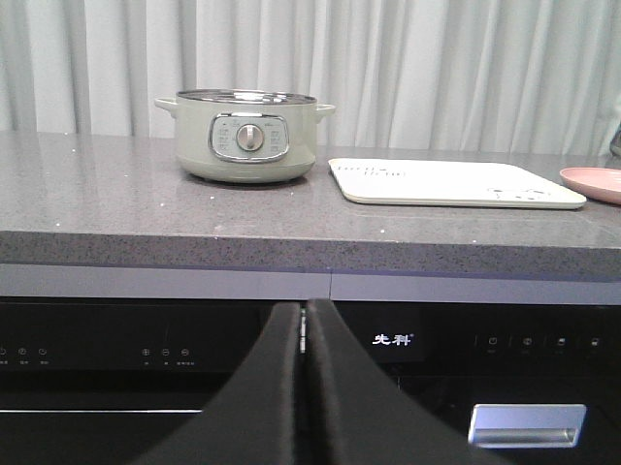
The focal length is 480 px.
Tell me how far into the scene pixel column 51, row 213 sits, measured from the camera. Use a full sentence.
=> Seen from the camera, pixel column 51, row 213 lies at a depth of 61.3 centimetres.
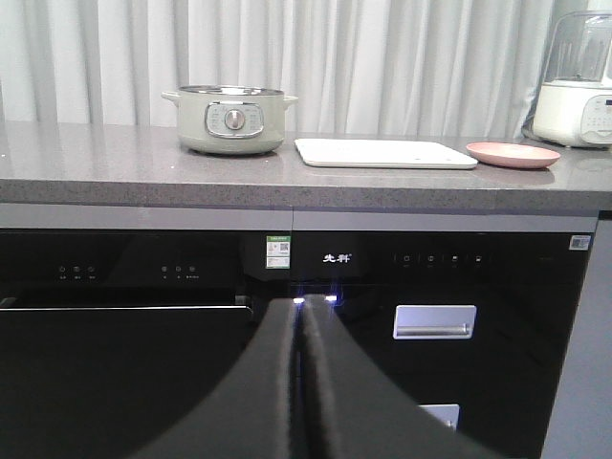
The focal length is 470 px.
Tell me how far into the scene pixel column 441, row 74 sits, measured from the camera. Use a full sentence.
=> Seen from the camera, pixel column 441, row 74 lies at a depth of 143.7 centimetres.
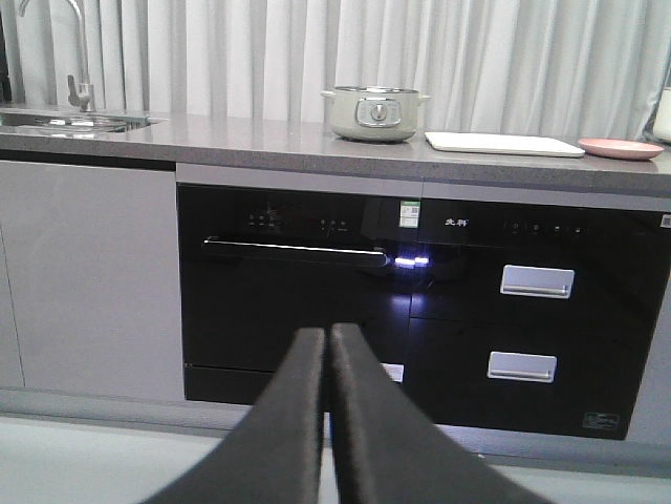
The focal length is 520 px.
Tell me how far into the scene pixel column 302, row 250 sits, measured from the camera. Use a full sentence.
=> Seen from the camera, pixel column 302, row 250 lies at a depth of 125.7 centimetres.
